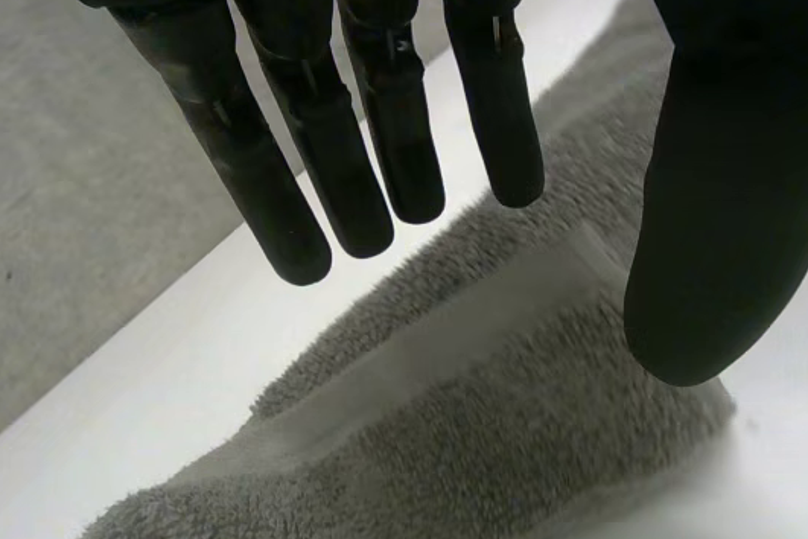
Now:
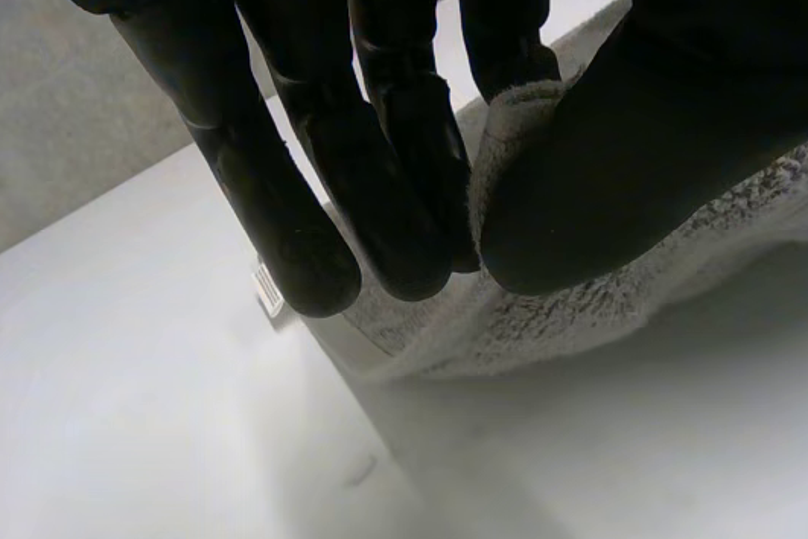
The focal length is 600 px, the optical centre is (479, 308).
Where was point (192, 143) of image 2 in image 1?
[49, 393]
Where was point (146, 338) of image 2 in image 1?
out of view
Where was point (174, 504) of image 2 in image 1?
out of view
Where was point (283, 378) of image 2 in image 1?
out of view
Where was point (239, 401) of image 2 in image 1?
out of view
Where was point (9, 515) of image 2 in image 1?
out of view
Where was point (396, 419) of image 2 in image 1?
out of view
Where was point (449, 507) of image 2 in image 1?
out of view
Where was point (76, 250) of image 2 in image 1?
out of view
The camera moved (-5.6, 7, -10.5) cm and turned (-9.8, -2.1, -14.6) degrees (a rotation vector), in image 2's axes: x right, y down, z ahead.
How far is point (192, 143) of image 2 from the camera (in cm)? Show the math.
Match in image 1: (49, 393)
Lens distortion: small
Without the rotation = (49, 393) rotated by (9.8, 2.1, 14.6) degrees = (84, 184)
Shift in x = 84 - 192 = -108 px
Pixels from centre = 84 - 479 = -395 px
Depth = (focal length * move right - pixels from centre * move ahead) / shift = (600 * (-5.6) - (-395) * (-10.5)) / (-108) = (-3360 - 4147.5) / (-108) = -7507.5 / (-108) = 69.5 cm
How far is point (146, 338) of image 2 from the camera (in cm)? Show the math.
Match in image 1: out of view, so can't triangulate
Estimated depth ≈ 41.2 cm
